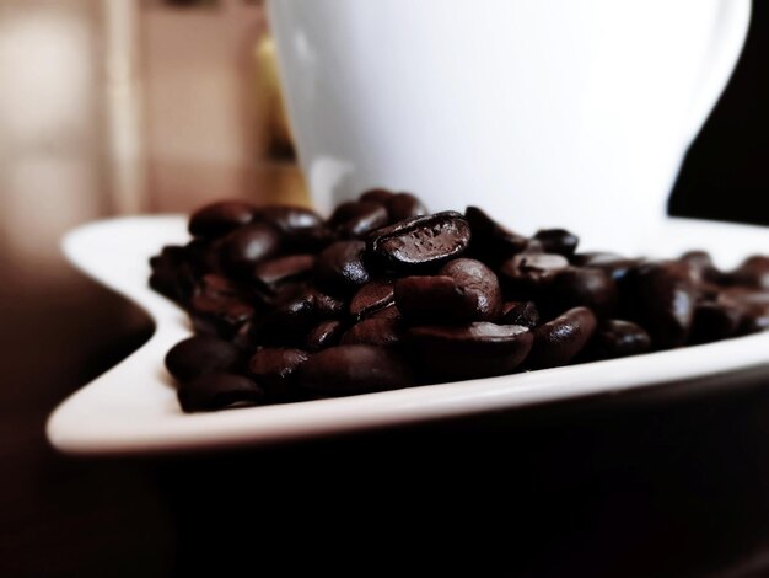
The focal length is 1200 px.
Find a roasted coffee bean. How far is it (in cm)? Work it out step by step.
Location: (468, 349)
Endpoints: (410, 351), (531, 346)
Size in the image = √((531 − 410)² + (351 − 346)²) = 121 px
Real size ≈ 1.2 cm
Depth = focal length × real size / size in the image = 1200 × 1.2 / 121 = 11.9 cm
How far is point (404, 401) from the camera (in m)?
0.101
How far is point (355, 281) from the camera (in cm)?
13.5
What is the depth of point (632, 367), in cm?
11.1
